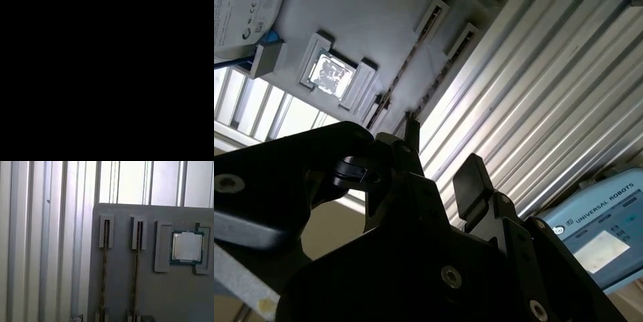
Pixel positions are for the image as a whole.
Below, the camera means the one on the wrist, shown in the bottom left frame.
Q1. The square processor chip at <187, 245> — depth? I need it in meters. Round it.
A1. 0.30 meters.

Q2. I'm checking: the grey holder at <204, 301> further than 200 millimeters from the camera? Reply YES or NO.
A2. YES.

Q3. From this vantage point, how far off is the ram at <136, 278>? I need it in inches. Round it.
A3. 12 inches.

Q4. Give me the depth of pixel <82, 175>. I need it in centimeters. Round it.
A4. 30 centimeters.

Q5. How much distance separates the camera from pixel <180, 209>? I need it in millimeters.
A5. 305 millimeters.

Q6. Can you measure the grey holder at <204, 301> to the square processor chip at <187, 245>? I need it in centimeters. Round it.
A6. 7 centimeters.

